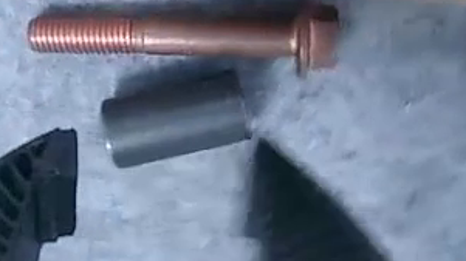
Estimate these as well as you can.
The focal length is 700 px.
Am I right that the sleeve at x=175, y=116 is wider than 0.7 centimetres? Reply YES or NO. YES
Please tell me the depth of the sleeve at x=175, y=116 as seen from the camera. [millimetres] Roughly 164 millimetres from the viewpoint.
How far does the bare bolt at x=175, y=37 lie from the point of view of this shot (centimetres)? About 16.8 centimetres.
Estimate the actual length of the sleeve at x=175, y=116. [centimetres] Best guess, 3.4 centimetres.
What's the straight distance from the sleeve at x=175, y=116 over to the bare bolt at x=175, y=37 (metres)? roughly 0.019 metres
